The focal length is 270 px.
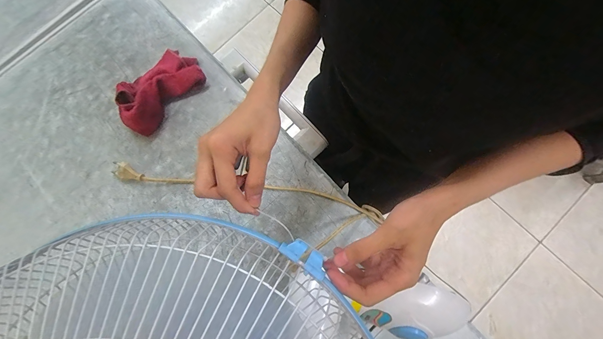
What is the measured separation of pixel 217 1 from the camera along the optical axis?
1497mm

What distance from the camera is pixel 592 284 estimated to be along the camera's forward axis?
126.5 cm

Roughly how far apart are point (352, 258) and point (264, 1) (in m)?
1.660

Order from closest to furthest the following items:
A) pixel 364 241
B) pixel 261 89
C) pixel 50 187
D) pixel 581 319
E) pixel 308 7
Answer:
pixel 364 241, pixel 261 89, pixel 308 7, pixel 50 187, pixel 581 319

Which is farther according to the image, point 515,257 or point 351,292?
point 515,257

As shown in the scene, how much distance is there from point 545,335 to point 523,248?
0.374 meters

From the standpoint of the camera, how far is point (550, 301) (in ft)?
3.983

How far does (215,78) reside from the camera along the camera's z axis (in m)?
0.503

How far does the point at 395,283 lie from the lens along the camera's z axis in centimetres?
22.3

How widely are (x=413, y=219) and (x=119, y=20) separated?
656mm

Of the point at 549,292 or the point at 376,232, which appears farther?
the point at 549,292

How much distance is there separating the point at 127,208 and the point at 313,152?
0.338 metres

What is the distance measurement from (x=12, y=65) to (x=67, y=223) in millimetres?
349

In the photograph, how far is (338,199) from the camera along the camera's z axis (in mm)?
457

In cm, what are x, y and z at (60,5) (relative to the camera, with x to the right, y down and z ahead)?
(-49.1, -33.4, 54.4)

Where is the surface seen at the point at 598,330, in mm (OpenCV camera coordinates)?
(1314, 710, 1180)

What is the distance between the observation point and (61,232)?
467 millimetres

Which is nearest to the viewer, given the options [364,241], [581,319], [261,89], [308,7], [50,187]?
[364,241]

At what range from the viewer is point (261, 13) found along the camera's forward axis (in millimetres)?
1499

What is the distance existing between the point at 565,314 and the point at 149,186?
1.747m

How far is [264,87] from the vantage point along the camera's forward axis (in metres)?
0.268

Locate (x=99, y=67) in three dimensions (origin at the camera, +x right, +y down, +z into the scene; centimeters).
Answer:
(-39.2, -19.7, 51.7)

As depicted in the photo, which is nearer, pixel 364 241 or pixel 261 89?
pixel 364 241
